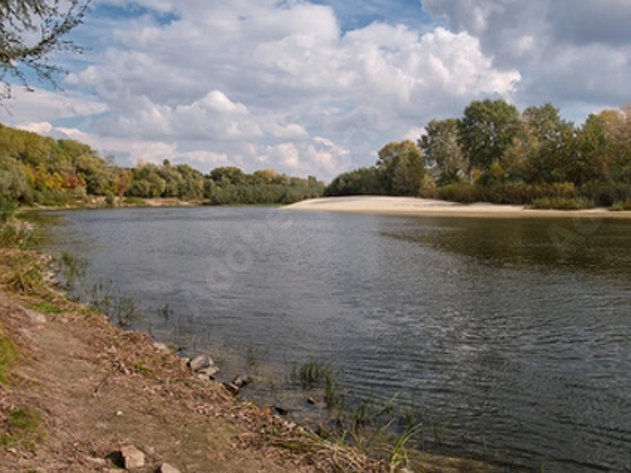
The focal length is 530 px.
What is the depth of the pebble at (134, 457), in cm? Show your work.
Opposite edges: (120, 457), (146, 457)
True size ≈ 23.3 cm
Size in pixels = 146 - 120 = 26 px
Depth = focal length × true size / size in pixels = 530 × 23.3 / 26 = 475.0 cm
